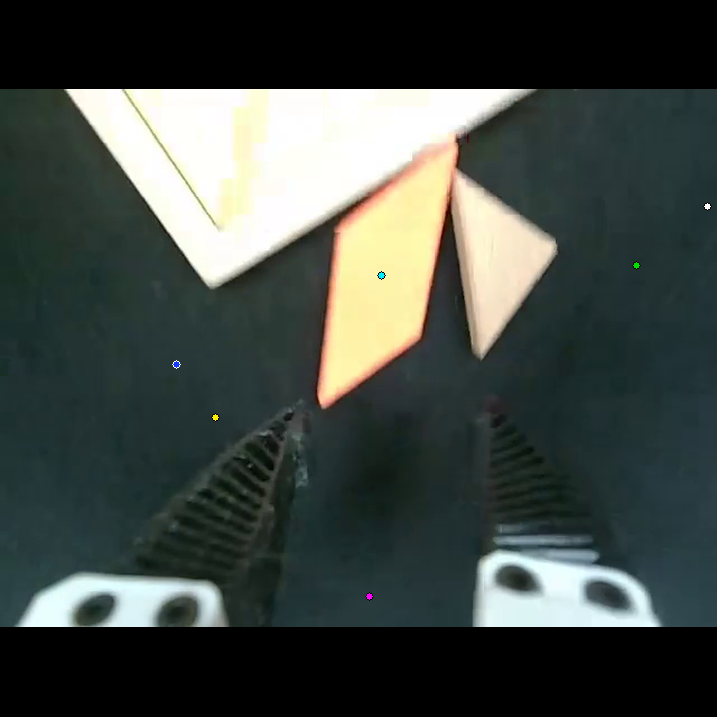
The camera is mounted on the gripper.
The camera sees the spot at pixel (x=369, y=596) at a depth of 18.2 centimetres.
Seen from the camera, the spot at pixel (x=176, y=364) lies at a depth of 14.2 centimetres.
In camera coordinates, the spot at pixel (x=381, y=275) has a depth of 13.9 centimetres.
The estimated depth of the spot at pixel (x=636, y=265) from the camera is 15.0 centimetres.
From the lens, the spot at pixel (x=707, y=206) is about 14.6 centimetres away.
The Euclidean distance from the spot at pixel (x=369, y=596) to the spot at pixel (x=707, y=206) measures 16.5 centimetres.
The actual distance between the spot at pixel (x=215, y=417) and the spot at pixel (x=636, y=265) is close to 13.1 centimetres.
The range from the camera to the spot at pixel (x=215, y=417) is 15.0 centimetres.
